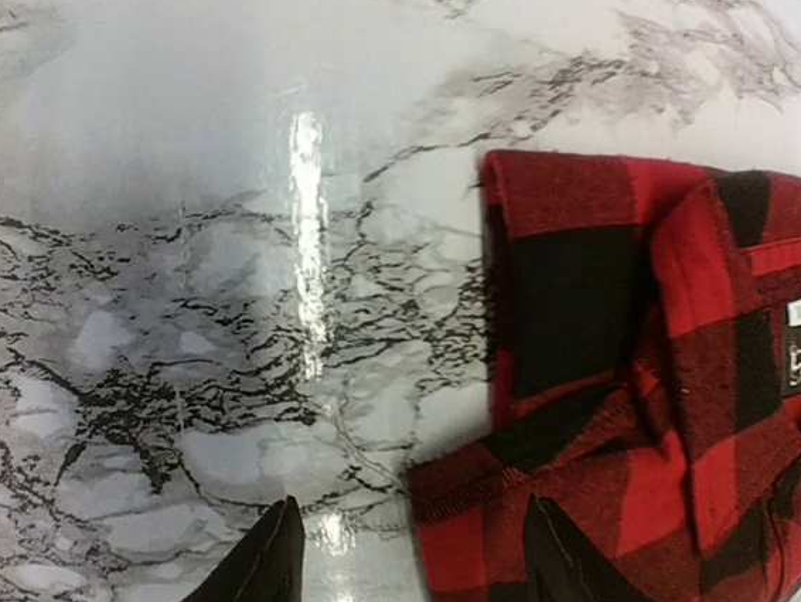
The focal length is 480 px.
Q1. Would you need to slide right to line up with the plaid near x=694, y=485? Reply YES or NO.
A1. YES.

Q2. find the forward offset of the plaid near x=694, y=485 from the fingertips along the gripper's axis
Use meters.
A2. 0.014

